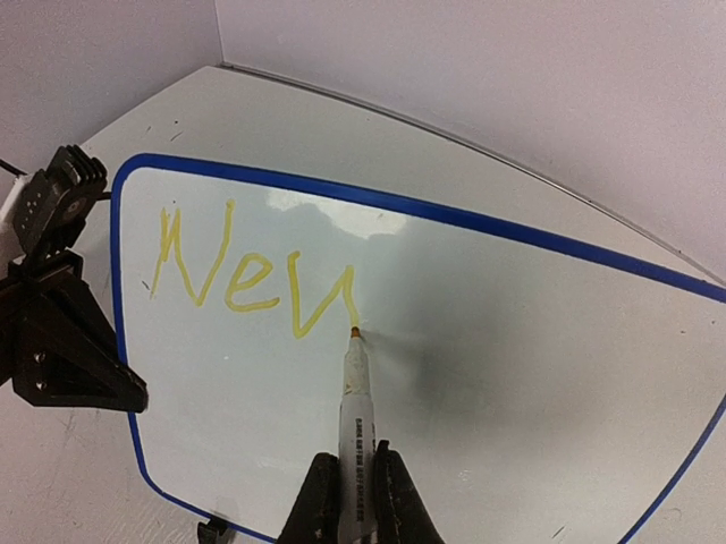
Question: Does the surface at (212, 356) appear deeper in the image than the surface at (102, 87)?
[A] No
[B] Yes
Answer: A

Question: What's the camera's distance to the surface at (534, 20)?
[A] 34.3 cm
[B] 16.4 cm
Answer: A

Question: Check whether the distance from the camera to the surface at (582, 117) exceeds 20 cm.
[A] Yes
[B] No
Answer: A

